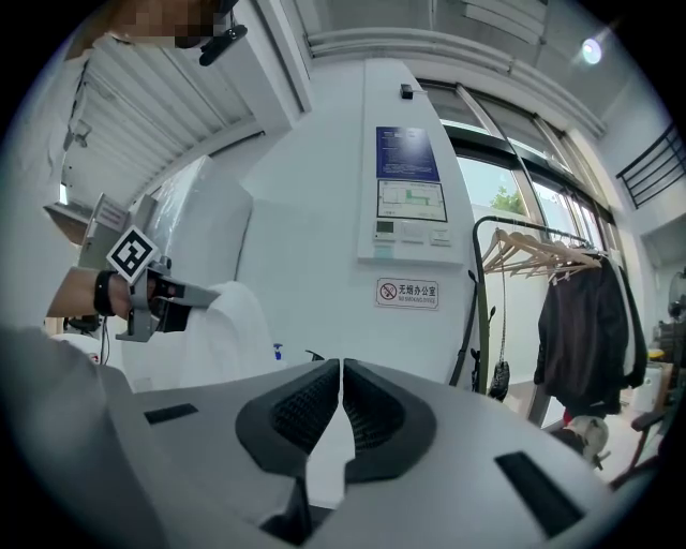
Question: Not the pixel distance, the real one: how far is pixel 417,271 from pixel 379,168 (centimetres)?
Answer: Roughly 53.0cm

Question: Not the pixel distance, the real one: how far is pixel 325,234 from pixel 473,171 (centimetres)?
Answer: Roughly 151.4cm

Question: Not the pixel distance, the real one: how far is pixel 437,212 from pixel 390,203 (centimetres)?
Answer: Roughly 20.8cm

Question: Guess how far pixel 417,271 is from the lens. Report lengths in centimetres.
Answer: Roughly 61.9cm

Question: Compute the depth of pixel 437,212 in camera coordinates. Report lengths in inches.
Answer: Roughly 23.8in

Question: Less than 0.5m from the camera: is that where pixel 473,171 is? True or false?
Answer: False

